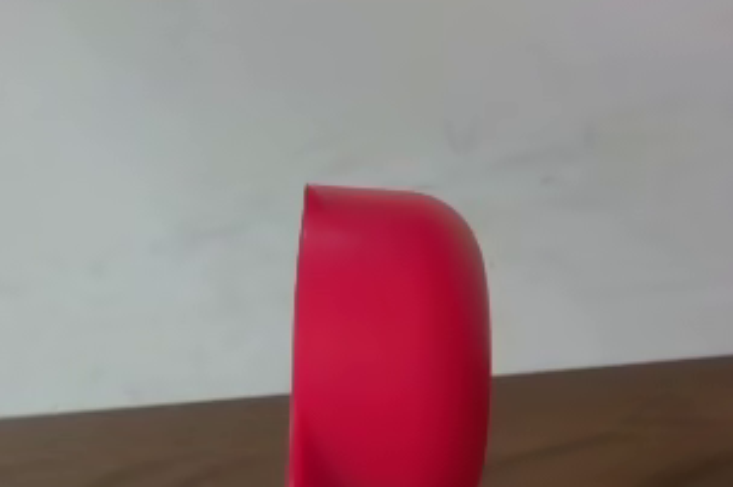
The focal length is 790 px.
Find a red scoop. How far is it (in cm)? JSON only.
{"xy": [389, 403], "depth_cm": 9.3}
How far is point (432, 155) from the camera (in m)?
0.45
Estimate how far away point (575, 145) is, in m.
0.41
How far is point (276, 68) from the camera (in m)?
0.47
